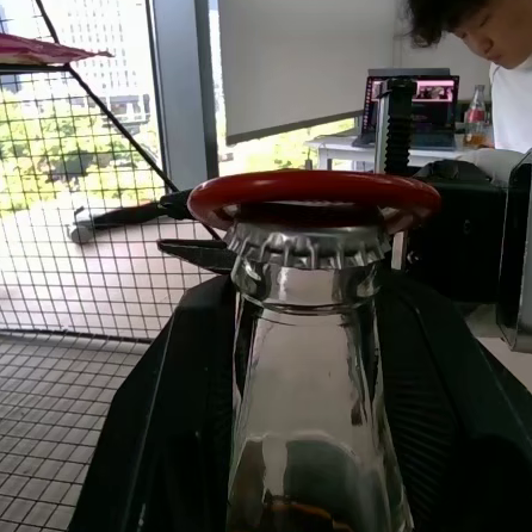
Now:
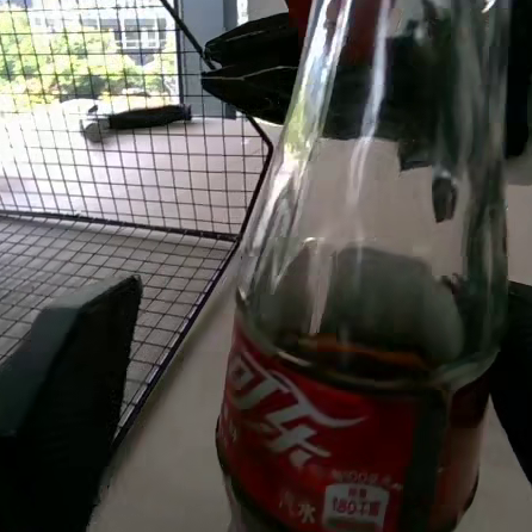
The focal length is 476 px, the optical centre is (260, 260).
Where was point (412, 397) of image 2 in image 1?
out of view
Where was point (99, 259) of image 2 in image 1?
[86, 378]
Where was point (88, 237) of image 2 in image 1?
[75, 354]
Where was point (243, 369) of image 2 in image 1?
out of view
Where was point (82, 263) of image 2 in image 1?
[70, 383]
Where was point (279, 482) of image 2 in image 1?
out of view
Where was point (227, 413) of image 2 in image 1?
out of view
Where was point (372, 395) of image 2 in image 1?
out of view
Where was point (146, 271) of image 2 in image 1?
hidden
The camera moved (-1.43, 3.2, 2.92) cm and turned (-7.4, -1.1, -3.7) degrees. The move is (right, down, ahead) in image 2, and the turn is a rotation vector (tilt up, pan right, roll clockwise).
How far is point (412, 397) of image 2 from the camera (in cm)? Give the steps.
Same point in image 1: out of view, so can't triangulate
Depth by eye: about 6.7 cm
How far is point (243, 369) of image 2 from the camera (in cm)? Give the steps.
Same point in image 1: out of view, so can't triangulate
Depth by eye: about 8.0 cm
